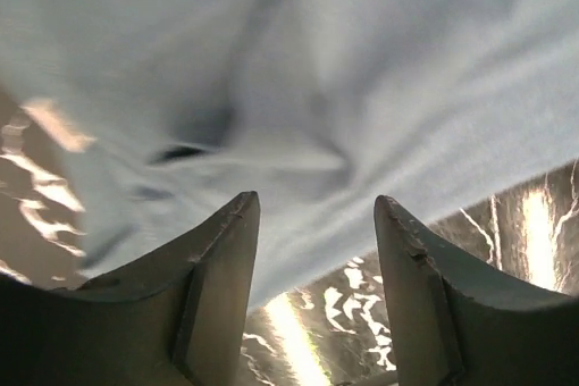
Q1. How far from the tips of my gripper is the slate blue-grey t-shirt at (321, 41)?
A1. It's 8.1 cm.

